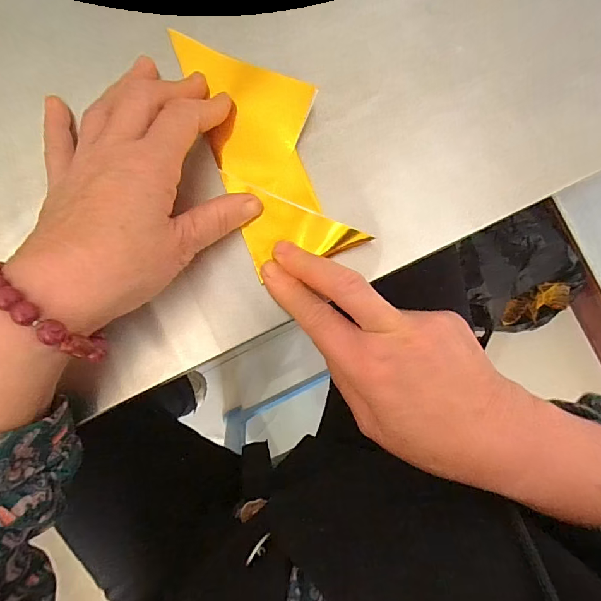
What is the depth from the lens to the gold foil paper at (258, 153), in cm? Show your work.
Edges: (168, 33), (260, 273)
True size across the view ≈ 15.9 cm
Size in the image = √((260 − 168)² + (273 − 33)²) = 257 px
Focal length ≈ 410 px
Distance = focal length × true size / size in the image = 410 × 15.9 / 257 = 25.4 cm
